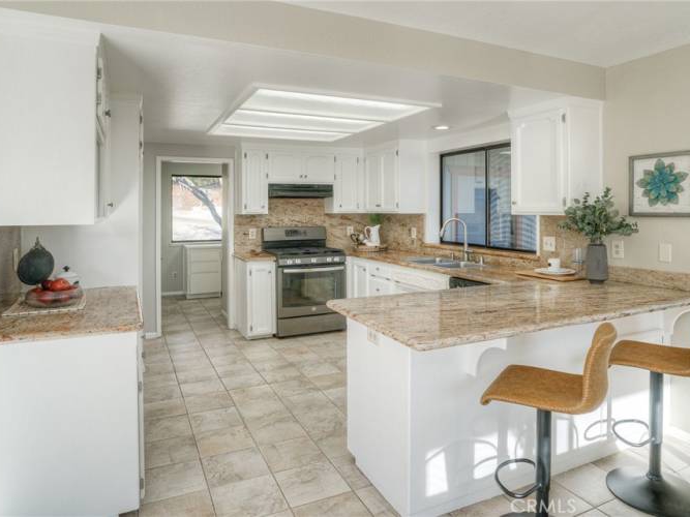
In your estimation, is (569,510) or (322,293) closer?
(569,510)

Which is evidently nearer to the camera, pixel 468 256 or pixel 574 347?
pixel 574 347

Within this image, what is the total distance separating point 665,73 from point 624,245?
3.55ft

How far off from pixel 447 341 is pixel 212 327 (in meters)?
4.74

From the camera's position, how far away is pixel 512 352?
7.72 ft

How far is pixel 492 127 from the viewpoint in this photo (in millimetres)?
4482

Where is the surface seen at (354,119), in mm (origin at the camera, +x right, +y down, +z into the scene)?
(76, -1097, 3903)

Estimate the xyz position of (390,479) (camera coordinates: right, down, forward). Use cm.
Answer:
(21, 100, 224)

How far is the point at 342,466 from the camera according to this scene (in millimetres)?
2640

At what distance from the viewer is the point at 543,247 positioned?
13.0ft

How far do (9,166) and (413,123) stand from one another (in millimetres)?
3090

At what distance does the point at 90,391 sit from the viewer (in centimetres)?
209

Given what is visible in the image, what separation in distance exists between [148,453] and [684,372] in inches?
109

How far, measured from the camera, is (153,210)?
5.55 meters

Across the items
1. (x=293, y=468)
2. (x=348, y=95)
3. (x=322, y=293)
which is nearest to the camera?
(x=293, y=468)

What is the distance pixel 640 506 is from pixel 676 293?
4.07 feet

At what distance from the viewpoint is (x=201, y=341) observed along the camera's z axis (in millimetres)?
5416

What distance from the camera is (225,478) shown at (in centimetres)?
258

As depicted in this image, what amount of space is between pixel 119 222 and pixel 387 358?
2.22m

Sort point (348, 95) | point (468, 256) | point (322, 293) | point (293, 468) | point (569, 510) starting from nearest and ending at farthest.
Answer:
point (569, 510)
point (293, 468)
point (348, 95)
point (468, 256)
point (322, 293)

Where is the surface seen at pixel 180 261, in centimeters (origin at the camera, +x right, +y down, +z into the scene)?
(-267, 4, 819)

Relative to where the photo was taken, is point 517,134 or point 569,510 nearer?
point 569,510

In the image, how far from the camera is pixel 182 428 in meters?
3.20
